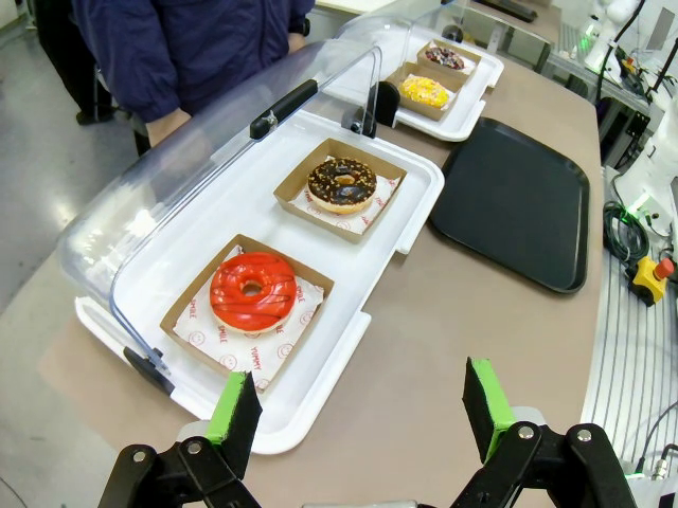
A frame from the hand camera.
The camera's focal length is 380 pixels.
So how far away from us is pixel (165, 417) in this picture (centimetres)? Approximately 34.1 centimetres.
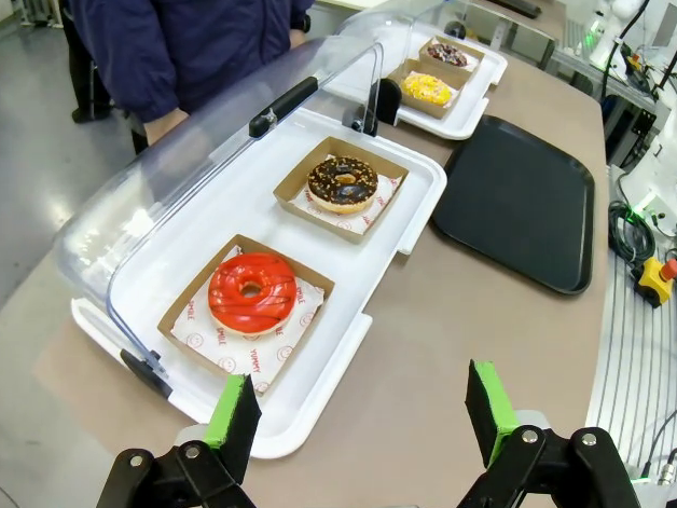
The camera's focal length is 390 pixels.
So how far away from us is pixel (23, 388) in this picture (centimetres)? Approximately 109.1 centimetres.
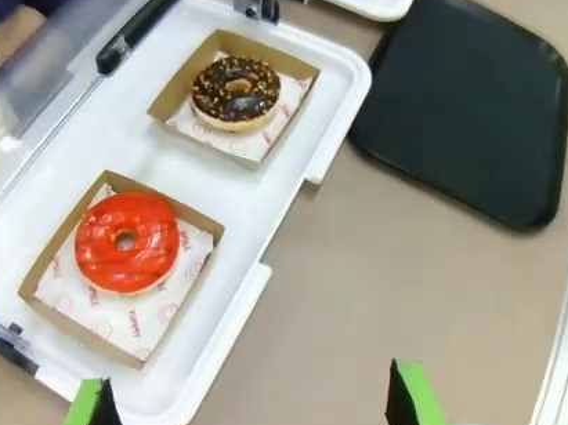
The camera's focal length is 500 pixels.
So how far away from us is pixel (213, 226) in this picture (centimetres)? Approximately 43.4 centimetres.
